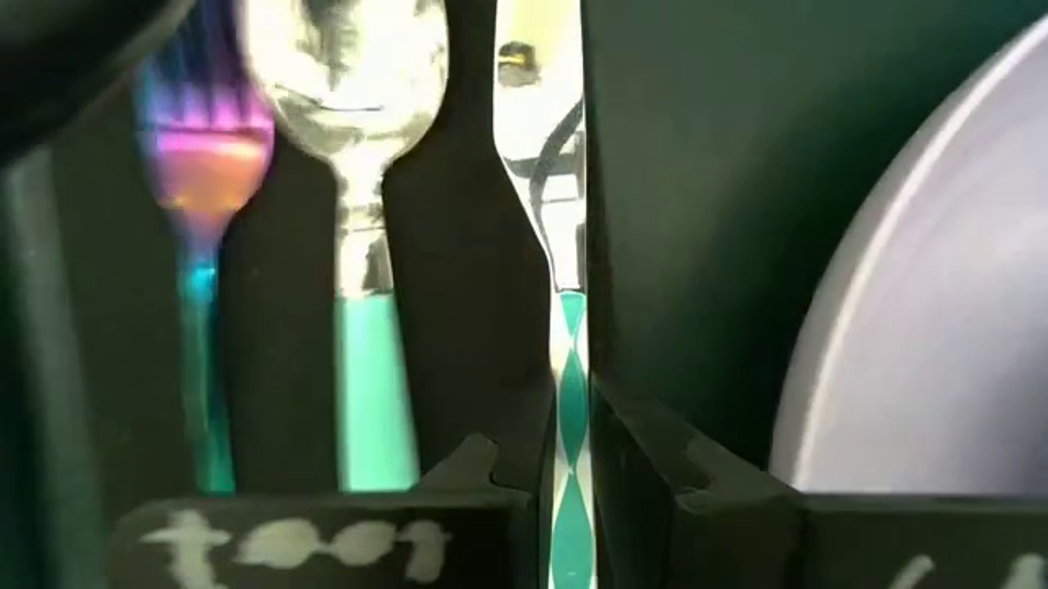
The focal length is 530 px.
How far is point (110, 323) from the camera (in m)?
0.118
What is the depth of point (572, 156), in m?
0.123
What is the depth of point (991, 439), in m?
0.139
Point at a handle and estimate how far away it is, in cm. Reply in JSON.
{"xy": [377, 431], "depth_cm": 12.2}
